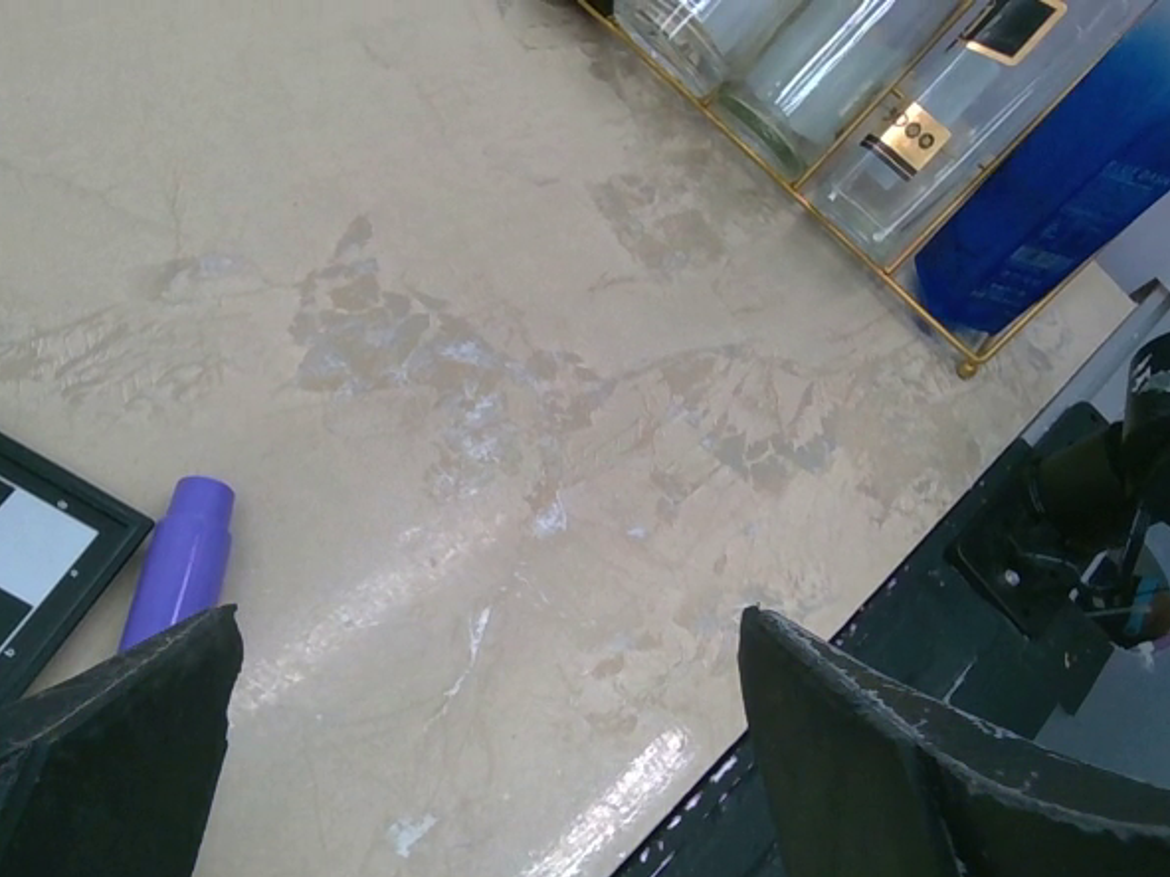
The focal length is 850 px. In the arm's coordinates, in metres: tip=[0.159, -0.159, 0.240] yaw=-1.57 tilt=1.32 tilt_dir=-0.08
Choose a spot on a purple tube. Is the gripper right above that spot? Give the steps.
Purple tube: pixel (179, 588)
Going straight down, the gripper lands at: (337, 785)
Gap right in the picture ≈ -0.071 m
Gap up in the picture ≈ 0.066 m
Picture right, in the arm's axes = (cos(yaw), sin(yaw)) = (cos(-1.57), sin(-1.57)) = (0.001, -1.000)
Picture up, in the arm's axes = (-sin(yaw), cos(yaw)) = (1.000, 0.001)
Move = gap right × picture right + gap up × picture up = -0.071 × (0.001, -1.000) + 0.066 × (1.000, 0.001) = (0.066, 0.071) m
Goal = tip + move = (0.159, -0.159) + (0.066, 0.071) = (0.225, -0.088) m
Distance to move = √(0.066² + 0.071²) = 0.097 m
Lined up (within 0.02 m)? 0.097 ≥ 0.02, so no
